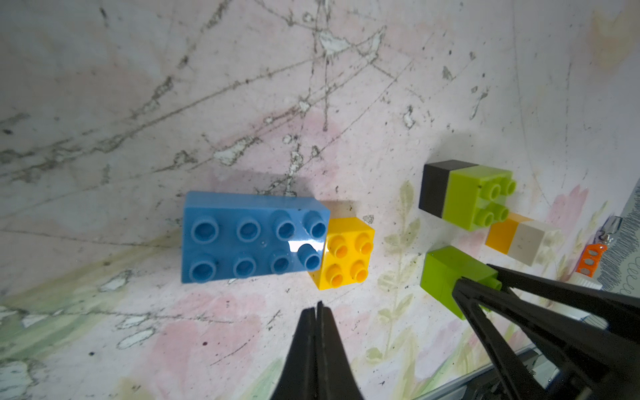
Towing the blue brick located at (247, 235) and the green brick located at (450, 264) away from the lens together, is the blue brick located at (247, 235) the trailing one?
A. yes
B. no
A
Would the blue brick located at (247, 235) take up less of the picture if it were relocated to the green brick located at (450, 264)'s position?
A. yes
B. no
A
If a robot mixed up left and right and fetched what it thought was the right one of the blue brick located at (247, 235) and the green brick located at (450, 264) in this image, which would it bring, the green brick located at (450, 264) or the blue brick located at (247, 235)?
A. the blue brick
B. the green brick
A
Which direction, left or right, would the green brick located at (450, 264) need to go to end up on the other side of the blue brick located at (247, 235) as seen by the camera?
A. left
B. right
A
